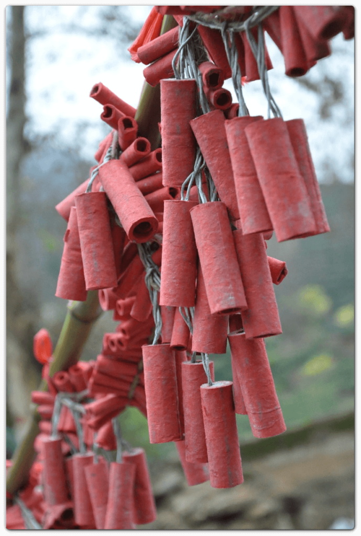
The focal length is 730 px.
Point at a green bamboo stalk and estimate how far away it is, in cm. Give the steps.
Position in the image: (80, 311)
Endpoints: (13, 491), (174, 21)
Apparent size = sqrt((174 - 13)^2 + (491 - 21)^2) = 497 px
True size ≈ 29.4 cm
Depth = focal length * true size / apparent size = 730 * 29.4 / 497 = 43.2 cm
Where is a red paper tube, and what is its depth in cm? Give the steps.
Position in the image: (280, 178)
Endpoints: (263, 120), (297, 237)
Apparent size = sqrt((297 - 263)^2 + (237 - 120)^2) = 122 px
True size ≈ 4.3 cm
Depth = focal length * true size / apparent size = 730 * 4.3 / 122 = 25.7 cm
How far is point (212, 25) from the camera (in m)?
0.28
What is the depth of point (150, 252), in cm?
32.4
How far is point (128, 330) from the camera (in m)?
0.38
